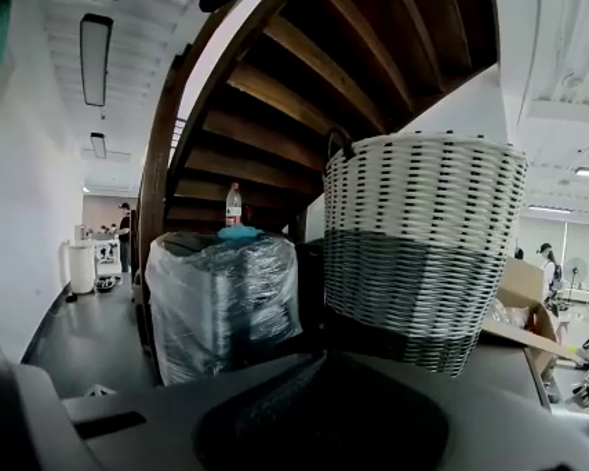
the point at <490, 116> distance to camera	102.8 centimeters
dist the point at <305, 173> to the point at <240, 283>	143.6 centimeters
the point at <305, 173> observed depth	192.5 centimeters
